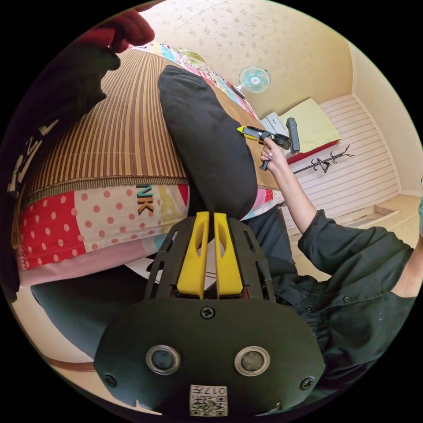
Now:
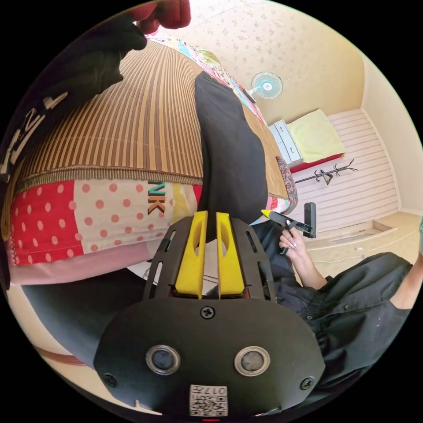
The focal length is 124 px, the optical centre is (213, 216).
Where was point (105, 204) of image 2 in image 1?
[101, 208]
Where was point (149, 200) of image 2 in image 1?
[138, 202]
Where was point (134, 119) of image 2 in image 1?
[120, 131]
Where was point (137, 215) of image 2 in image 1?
[129, 216]
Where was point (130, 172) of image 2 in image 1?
[120, 180]
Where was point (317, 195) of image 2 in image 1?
[316, 184]
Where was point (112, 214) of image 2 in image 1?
[107, 217]
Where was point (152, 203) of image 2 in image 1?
[141, 204]
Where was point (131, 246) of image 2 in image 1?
[127, 243]
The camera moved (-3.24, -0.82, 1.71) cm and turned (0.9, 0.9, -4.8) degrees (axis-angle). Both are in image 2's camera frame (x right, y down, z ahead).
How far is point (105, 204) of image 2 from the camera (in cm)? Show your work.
Same point in image 1: (101, 208)
Lens distortion: too large to triangulate
Estimated depth ≈ 12.3 cm
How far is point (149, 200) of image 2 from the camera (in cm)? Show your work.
Same point in image 1: (138, 202)
Lens distortion: too large to triangulate
Estimated depth ≈ 17.0 cm
